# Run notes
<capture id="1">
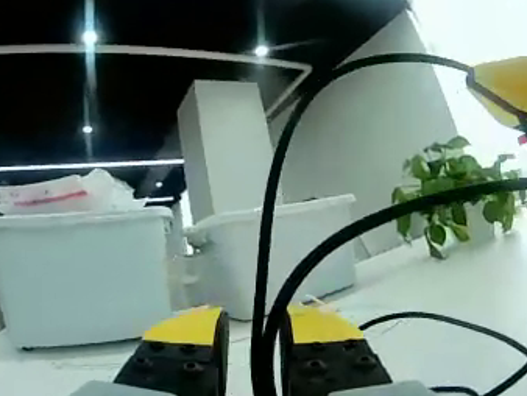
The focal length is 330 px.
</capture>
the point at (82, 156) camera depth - 4.66 meters.
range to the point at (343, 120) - 3.43 meters.
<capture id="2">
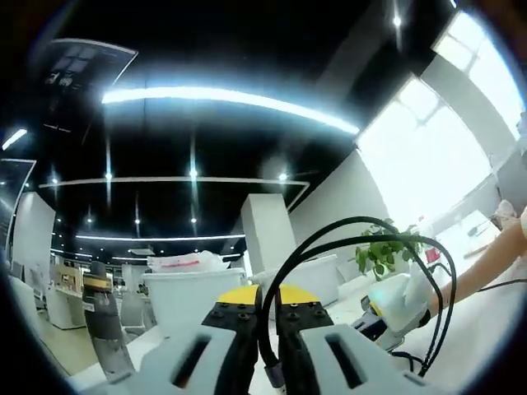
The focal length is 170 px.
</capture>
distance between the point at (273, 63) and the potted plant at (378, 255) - 2.10 meters.
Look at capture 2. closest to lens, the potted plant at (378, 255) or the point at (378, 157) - The potted plant at (378, 255).
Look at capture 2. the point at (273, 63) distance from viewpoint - 1.55 meters.
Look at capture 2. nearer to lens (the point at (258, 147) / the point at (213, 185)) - The point at (258, 147).
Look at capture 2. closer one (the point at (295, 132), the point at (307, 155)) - The point at (295, 132).
